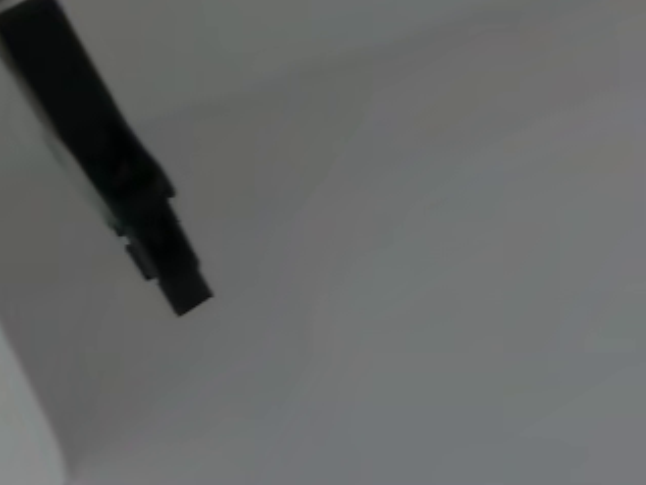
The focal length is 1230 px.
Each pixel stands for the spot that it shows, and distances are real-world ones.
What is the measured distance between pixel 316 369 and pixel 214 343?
103mm

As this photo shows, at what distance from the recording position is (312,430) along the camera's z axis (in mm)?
824

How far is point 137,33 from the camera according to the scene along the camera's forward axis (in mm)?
1206

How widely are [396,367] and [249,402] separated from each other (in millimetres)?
109

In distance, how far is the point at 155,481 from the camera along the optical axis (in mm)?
837

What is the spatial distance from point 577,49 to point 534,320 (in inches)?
14.87

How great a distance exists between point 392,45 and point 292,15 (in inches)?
4.08

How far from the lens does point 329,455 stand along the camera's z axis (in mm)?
800

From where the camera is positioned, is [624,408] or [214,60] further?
[214,60]

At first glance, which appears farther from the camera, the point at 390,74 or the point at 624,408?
the point at 390,74

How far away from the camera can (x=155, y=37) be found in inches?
47.62

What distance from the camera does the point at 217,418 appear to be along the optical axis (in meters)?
0.869

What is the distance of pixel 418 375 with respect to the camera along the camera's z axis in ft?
2.736

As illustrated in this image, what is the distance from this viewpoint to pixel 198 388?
90.4cm

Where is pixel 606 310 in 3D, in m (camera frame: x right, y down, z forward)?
(0.192, 0.046, 0.825)

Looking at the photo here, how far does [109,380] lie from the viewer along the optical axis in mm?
944

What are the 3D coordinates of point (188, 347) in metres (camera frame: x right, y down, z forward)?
(-0.103, 0.080, 0.946)

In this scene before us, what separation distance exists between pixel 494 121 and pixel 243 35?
0.286 m

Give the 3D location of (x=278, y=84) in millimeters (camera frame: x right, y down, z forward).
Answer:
(-44, -156, 1243)

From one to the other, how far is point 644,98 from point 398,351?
33.6cm

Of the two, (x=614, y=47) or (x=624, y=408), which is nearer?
(x=624, y=408)
